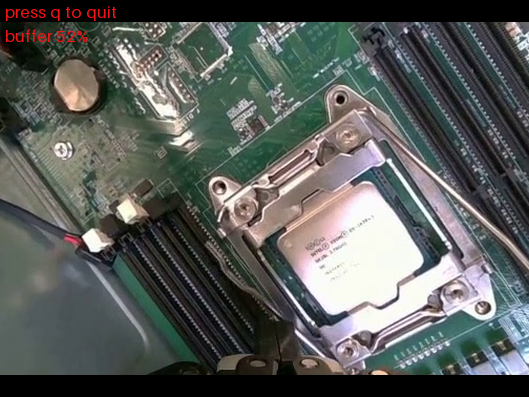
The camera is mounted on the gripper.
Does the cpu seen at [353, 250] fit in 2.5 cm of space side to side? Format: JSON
{"value": false}
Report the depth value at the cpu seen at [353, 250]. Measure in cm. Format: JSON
{"value_cm": 15.3}
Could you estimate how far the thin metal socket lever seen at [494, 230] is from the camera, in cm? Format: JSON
{"value_cm": 13.9}
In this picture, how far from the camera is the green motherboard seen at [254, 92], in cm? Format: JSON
{"value_cm": 15.5}
